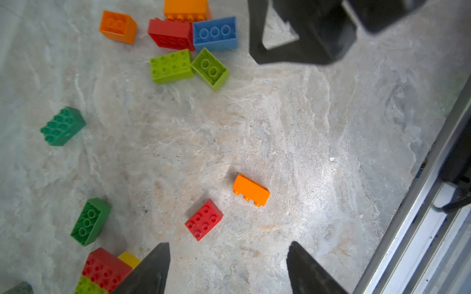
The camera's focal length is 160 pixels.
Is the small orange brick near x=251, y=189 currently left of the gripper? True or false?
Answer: False.
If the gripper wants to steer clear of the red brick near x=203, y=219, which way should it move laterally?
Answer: Right.
